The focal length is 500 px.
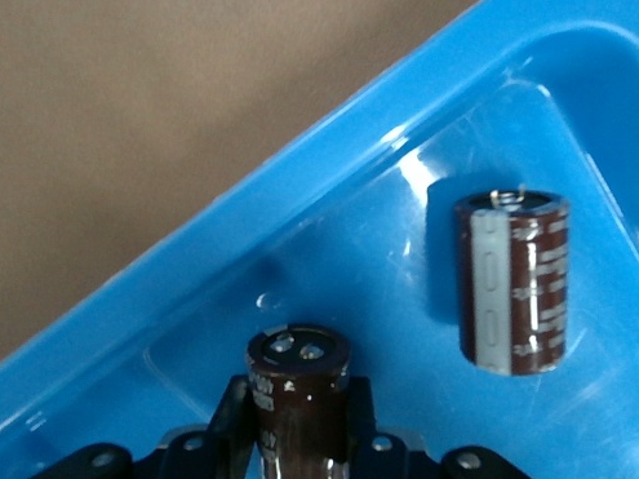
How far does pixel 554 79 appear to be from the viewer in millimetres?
131

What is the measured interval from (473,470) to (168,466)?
0.066 m

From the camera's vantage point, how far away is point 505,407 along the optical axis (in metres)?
0.167

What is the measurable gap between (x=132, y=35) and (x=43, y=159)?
0.042 metres

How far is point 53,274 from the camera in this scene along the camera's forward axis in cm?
14.8

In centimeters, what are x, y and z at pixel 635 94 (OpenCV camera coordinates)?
(7.7, -3.5, 11.9)

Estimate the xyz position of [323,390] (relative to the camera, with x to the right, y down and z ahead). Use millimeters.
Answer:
(1, 40, 132)

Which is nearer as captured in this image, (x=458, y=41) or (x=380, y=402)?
(x=458, y=41)

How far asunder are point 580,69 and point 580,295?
7.2cm

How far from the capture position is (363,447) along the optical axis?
117mm

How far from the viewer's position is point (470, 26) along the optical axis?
10.2 centimetres

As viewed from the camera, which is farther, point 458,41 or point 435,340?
point 435,340

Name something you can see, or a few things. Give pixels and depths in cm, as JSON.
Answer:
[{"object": "dark brown capacitor", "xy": [514, 280], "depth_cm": 12.2}]

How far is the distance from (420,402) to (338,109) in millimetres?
104

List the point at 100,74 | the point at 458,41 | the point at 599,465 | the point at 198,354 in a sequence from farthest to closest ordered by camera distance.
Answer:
1. the point at 599,465
2. the point at 198,354
3. the point at 100,74
4. the point at 458,41

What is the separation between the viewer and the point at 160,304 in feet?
0.375

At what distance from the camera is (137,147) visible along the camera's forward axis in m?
0.139

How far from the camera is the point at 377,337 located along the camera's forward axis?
15.6cm
